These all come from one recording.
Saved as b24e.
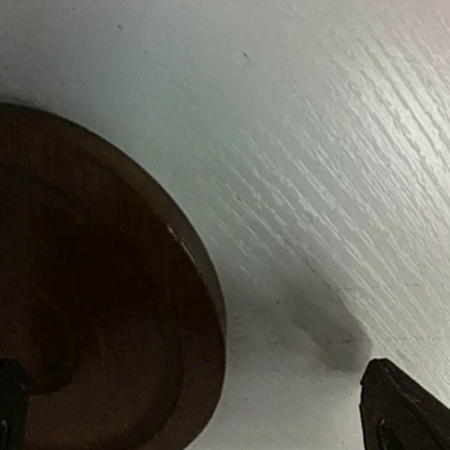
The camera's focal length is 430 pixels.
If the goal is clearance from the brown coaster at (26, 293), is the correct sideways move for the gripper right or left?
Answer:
right
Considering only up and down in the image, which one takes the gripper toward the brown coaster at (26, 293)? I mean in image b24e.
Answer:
up
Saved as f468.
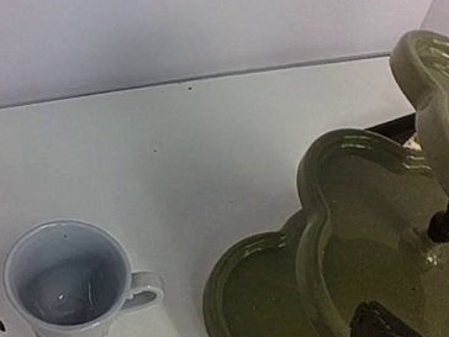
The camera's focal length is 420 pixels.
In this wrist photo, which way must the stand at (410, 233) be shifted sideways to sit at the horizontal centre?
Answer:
left
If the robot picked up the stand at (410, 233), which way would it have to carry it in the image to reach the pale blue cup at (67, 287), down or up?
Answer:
down
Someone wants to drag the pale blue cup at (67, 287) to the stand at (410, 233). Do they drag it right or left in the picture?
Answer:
right
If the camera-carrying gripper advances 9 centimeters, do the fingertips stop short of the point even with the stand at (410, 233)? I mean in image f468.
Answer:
Yes
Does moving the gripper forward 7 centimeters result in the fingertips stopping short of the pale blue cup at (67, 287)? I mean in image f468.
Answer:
Yes
